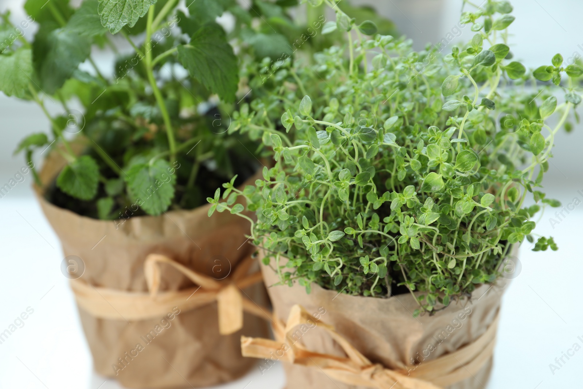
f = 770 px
I'd like to know the width of the green stem seen at (156, 87). I need it in m.
=> roughly 0.003 m
